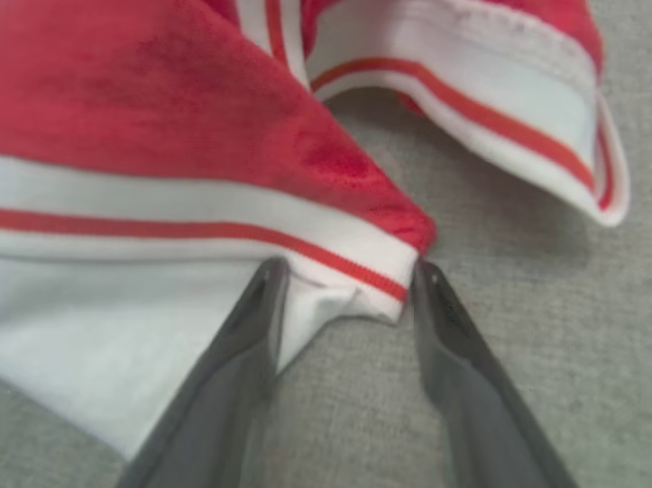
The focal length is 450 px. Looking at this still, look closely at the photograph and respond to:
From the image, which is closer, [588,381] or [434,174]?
[588,381]

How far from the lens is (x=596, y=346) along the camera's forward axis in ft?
0.27

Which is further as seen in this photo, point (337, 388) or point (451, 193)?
point (451, 193)

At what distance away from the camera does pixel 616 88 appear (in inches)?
4.73

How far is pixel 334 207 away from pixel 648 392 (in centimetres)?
7.2

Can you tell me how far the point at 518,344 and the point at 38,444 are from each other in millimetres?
101

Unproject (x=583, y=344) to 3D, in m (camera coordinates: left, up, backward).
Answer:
(-0.050, -0.020, -0.082)

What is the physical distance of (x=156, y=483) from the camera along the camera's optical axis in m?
0.06

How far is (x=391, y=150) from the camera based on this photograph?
0.12 metres

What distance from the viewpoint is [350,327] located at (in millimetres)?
96

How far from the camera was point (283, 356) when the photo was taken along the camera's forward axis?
91mm

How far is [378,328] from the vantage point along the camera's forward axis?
0.09 meters

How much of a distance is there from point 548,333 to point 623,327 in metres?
0.01

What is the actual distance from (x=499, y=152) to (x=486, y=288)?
29 millimetres

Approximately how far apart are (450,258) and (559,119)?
3.6cm

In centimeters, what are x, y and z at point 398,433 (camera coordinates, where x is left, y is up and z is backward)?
(-1.3, -3.5, -8.0)

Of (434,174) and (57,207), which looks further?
(434,174)

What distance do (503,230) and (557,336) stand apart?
0.03m

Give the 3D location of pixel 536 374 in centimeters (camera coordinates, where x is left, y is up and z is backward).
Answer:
(-4.0, -2.5, -8.1)

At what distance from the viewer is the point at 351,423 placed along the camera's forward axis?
0.08 m

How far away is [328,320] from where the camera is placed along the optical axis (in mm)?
98
